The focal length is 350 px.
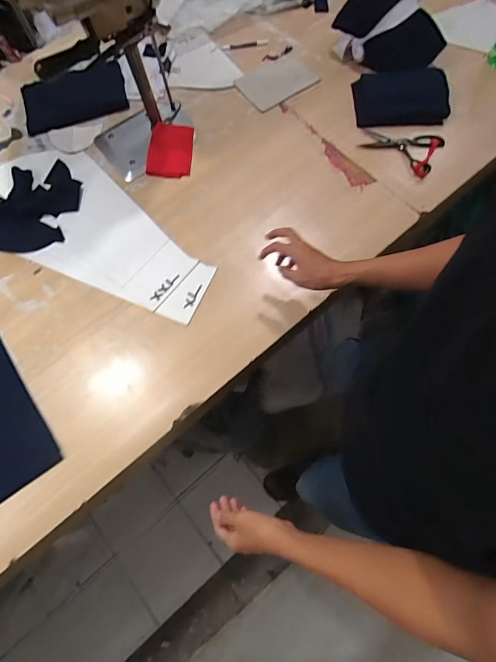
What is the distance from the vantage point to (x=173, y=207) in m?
0.877

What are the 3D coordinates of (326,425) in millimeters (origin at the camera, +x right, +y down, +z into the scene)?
(302, 362, 1344)

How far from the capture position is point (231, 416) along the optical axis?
4.159ft

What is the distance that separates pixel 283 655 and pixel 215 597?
1.811 feet

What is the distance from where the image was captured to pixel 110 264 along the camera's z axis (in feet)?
2.758

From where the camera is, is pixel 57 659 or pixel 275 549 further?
pixel 57 659

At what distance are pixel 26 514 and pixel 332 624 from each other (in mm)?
639

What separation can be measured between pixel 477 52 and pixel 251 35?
0.673 meters

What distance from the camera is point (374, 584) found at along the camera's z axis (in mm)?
402

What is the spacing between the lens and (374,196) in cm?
87.8

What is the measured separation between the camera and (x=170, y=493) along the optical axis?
4.393ft

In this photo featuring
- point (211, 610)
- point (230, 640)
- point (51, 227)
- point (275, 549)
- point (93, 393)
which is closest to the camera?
point (275, 549)

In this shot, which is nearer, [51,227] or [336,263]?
[336,263]

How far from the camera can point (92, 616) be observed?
1.256 meters

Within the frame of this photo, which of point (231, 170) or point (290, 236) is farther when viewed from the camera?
point (231, 170)

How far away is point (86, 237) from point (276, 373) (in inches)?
29.75

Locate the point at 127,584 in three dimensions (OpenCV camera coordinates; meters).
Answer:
(-0.457, 0.959, 1.333)

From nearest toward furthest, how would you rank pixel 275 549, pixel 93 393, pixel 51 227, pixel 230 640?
pixel 275 549
pixel 93 393
pixel 51 227
pixel 230 640

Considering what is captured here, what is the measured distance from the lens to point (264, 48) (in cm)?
106.3

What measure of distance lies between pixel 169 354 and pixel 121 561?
1.053 metres

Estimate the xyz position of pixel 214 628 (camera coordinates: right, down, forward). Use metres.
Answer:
(-0.113, 0.998, 1.181)

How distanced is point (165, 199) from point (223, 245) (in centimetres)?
19.8

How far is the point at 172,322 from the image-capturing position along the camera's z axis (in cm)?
79.0
